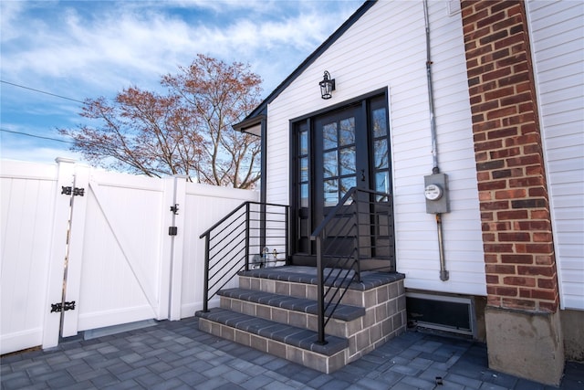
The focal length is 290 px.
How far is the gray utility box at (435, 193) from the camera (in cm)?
277.3
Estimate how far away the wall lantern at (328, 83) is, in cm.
382.2
